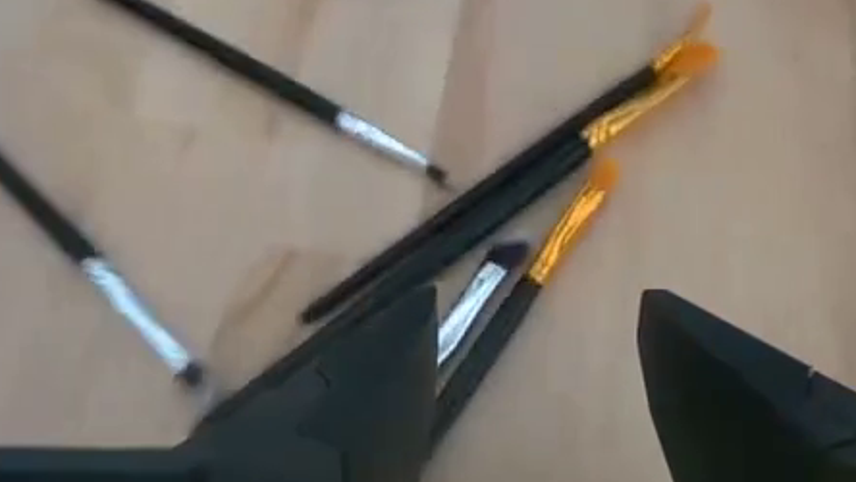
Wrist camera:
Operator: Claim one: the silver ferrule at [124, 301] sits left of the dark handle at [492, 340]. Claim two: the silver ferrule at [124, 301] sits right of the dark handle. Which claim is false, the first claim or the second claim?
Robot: the second claim
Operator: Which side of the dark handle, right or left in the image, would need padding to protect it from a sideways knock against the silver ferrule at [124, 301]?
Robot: left
